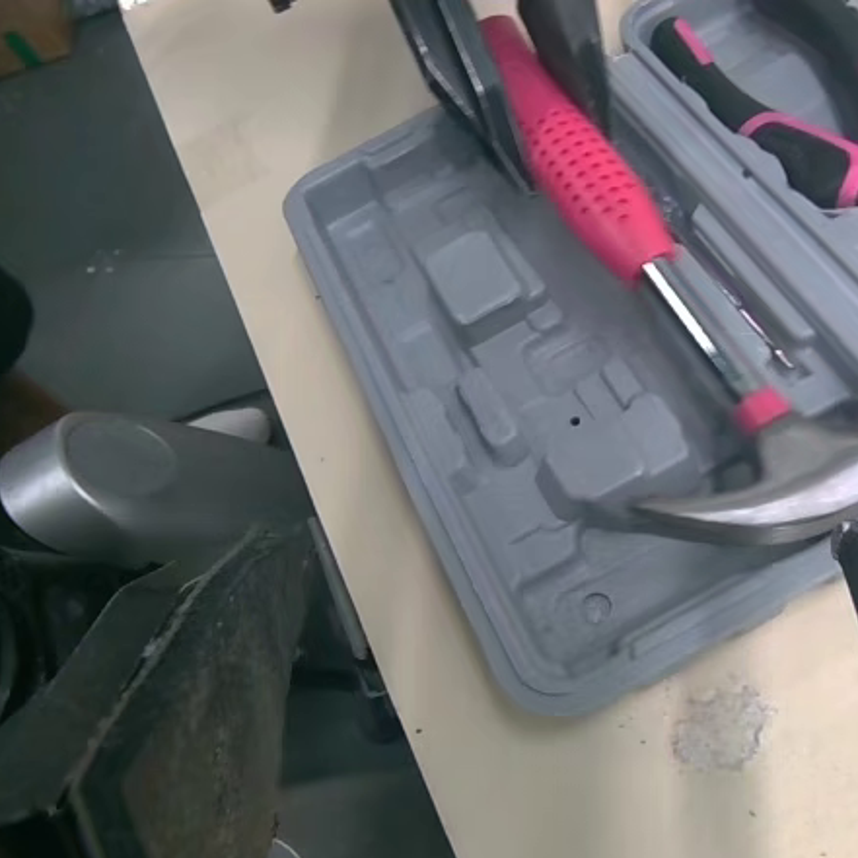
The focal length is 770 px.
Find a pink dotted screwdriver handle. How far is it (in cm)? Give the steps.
Location: (594, 189)
Edges: (533, 173), (594, 125)
Size in pixels = √((594 - 533)² + (173 - 125)²) = 78 px
Actual size ≈ 2.2 cm
Distance = focal length · actual size / size in pixels = 770 · 2.2 / 78 = 21.7 cm
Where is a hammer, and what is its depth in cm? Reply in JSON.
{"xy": [823, 475], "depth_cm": 17.0}
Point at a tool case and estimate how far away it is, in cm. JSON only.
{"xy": [537, 403], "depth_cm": 21.7}
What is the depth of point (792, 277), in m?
0.21
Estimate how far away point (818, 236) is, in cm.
21.4
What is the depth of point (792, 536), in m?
0.17
